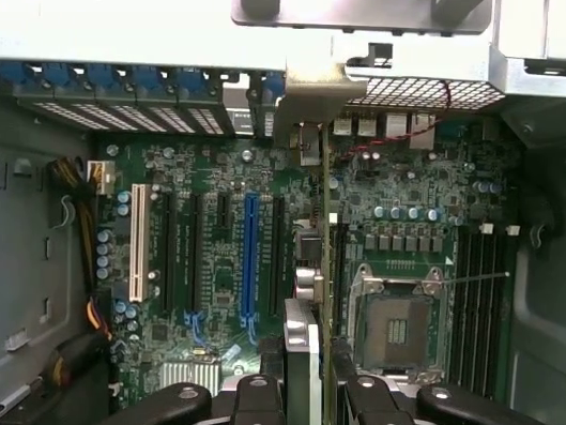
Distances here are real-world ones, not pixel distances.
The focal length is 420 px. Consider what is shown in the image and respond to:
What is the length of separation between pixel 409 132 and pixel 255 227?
12.9cm

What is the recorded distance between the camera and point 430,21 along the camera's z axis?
0.338m

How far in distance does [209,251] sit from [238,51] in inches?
7.10

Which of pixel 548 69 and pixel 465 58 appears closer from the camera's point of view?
pixel 465 58

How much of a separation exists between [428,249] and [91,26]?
10.33 inches

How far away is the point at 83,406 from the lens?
0.871 ft

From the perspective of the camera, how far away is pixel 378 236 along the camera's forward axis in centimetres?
32.1

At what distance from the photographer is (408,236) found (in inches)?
12.71

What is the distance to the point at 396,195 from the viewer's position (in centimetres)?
32.3

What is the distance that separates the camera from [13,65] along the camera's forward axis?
0.190m

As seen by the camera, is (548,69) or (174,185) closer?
(548,69)

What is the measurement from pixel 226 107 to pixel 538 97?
15.0cm

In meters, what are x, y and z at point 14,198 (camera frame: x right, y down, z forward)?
(-0.144, -0.007, 0.224)

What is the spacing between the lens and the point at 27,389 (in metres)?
0.233

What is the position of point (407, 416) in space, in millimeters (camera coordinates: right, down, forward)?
(26, 43, 88)

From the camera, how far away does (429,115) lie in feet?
0.965

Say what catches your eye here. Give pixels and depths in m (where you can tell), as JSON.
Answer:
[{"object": "CPU socket", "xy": [395, 330], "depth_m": 0.323}, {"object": "motherboard", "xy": [209, 175], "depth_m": 0.317}, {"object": "gpu", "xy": [325, 229]}]
